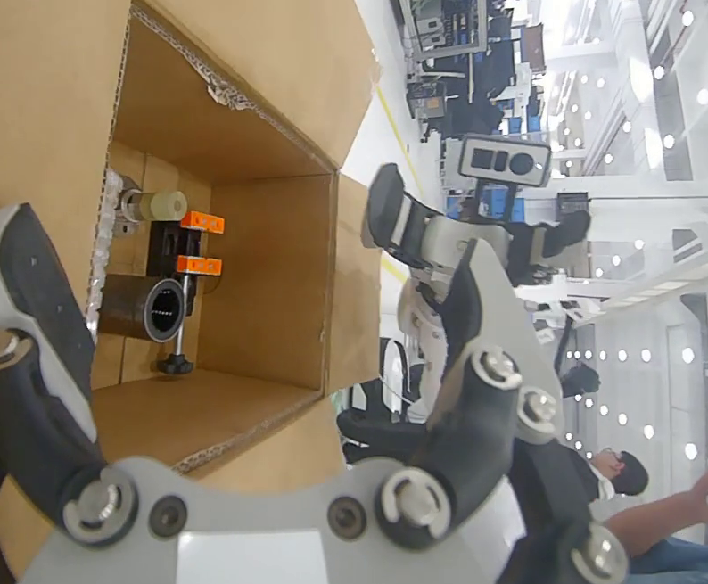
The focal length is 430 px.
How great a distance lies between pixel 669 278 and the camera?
21.174 ft

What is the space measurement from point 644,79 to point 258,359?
7711mm

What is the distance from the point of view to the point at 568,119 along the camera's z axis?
6.82 m

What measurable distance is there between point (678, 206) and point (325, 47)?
270.23 inches

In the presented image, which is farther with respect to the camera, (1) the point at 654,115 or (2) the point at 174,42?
(1) the point at 654,115

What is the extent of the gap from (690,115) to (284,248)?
7483mm

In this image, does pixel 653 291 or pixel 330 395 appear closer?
pixel 330 395

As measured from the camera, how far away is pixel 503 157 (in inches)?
14.00

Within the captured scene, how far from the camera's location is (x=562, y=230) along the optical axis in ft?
1.02

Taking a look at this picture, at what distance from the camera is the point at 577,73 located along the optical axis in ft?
21.88

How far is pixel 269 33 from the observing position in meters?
0.24

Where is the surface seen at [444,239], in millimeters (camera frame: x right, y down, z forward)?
(63, -38, 316)

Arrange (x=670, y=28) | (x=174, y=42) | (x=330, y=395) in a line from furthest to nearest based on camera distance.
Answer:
1. (x=670, y=28)
2. (x=330, y=395)
3. (x=174, y=42)

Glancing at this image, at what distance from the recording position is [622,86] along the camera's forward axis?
6.32 m

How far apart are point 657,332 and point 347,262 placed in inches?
304.07

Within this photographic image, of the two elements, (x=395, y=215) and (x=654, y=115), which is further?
(x=654, y=115)

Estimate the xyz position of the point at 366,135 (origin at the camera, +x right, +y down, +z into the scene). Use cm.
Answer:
(11.7, -130.5, 351.6)

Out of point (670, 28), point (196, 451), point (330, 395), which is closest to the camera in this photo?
point (196, 451)

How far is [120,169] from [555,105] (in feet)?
25.66

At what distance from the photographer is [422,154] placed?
19.773ft

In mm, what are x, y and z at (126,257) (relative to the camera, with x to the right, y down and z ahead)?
(-209, -29, 365)

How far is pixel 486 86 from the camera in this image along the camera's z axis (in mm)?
5367

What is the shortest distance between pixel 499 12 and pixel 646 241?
3965 mm
